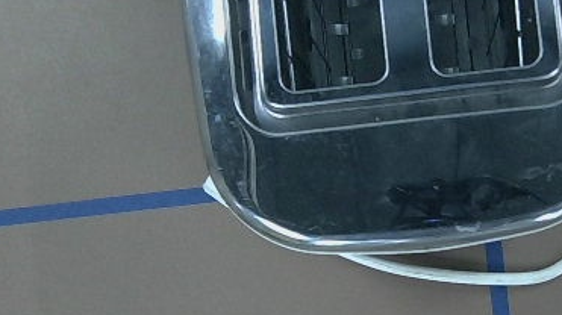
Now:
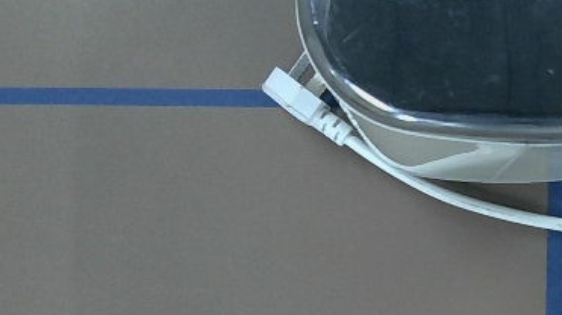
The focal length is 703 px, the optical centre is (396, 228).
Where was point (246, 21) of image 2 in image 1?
[182, 124]
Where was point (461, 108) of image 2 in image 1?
[361, 229]
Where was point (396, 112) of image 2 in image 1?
[302, 239]
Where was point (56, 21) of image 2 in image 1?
[3, 146]
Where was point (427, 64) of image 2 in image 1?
[325, 193]
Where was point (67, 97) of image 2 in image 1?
[21, 216]
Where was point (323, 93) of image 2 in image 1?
hidden
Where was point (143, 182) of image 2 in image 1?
[103, 287]
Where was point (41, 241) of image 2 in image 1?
out of view
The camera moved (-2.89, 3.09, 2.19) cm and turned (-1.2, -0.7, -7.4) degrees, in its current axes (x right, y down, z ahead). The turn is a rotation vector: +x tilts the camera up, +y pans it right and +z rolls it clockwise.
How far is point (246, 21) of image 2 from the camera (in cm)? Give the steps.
Same point in image 1: (182, 124)
Lens distortion: small
Without the rotation = (182, 124) rotated by (1.2, 0.7, 7.4) degrees = (207, 83)
Shift in y = 83 − 21 = 62 px
Pixels from centre = 83 − 228 = -145 px
Depth = (focal length × move down − pixels from centre × move ahead) / shift = (703 × 3.09 − (-145) × 2.19) / 62 = (2172.27 − (-317.55)) / 62 = 2489.82 / 62 = 40.2 cm
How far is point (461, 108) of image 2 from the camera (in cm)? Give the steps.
Same point in image 1: (361, 229)
Lens distortion: small
Without the rotation = (361, 229) rotated by (1.2, 0.7, 7.4) degrees = (371, 210)
Shift in y = 210 − 108 = 102 px
Pixels from centre = 210 − 228 = -18 px
Depth = (focal length × move down − pixels from centre × move ahead) / shift = (703 × 3.09 − (-18) × 2.19) / 102 = (2172.27 − (-39.42)) / 102 = 2211.69 / 102 = 21.7 cm
